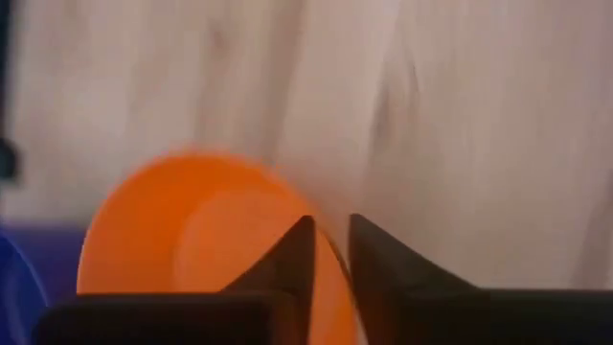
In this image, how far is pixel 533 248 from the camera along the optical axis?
0.125 metres

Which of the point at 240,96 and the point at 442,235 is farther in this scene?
the point at 240,96

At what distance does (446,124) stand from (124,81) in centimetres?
18.2

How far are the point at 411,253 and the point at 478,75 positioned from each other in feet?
0.314

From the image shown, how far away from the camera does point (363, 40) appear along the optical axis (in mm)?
145

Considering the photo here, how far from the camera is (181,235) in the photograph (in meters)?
0.147

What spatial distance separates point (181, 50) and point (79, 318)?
170mm

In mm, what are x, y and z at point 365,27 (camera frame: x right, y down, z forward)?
(29, -69, 145)

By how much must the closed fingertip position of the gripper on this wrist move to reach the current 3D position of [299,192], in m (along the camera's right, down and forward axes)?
(-0.013, -0.010, 0.045)

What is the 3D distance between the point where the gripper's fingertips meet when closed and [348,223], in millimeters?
40

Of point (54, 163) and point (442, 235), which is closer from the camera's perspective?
point (442, 235)

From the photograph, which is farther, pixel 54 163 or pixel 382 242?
pixel 54 163

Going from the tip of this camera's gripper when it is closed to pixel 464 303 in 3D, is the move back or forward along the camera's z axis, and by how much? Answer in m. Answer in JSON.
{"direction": "back", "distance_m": 0.067}

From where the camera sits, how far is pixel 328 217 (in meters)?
0.150

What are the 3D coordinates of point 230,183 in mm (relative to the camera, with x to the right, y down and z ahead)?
(-33, 3, 140)

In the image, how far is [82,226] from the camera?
199mm

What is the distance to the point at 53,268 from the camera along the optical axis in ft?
0.519

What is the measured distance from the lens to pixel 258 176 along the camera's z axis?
136 mm

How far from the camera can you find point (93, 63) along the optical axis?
194mm

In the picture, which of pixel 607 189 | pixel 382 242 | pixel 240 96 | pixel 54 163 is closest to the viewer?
pixel 382 242

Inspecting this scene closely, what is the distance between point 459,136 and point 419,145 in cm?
1.7

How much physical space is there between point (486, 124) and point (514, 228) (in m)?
0.045

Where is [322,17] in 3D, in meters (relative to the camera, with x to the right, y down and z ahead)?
(0.009, -0.077, 0.151)

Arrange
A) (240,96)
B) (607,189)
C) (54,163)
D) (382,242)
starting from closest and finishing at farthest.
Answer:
(382,242)
(607,189)
(240,96)
(54,163)

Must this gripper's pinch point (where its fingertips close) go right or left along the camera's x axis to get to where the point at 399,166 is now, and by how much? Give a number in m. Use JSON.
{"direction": "right", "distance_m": 0.033}

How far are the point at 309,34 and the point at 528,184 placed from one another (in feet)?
0.386

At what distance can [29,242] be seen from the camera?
0.164m
